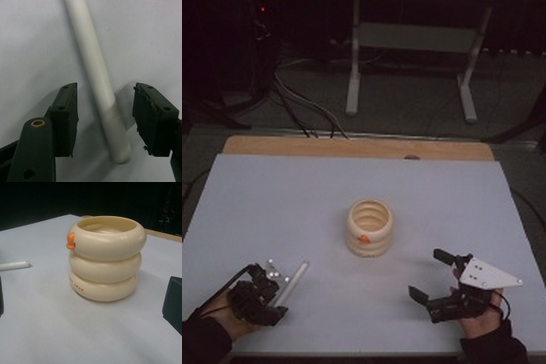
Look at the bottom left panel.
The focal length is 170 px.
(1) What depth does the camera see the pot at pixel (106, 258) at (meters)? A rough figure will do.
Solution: 0.20 m.
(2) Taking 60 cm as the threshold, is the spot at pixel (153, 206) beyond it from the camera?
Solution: Yes.
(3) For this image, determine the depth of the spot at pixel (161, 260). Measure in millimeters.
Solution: 350 mm.
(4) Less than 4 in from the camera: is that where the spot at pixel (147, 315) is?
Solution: No.
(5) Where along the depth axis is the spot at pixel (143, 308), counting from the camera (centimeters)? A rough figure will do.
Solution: 23 cm.
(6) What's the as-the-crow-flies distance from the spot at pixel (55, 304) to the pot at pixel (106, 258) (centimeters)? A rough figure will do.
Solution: 10 cm.
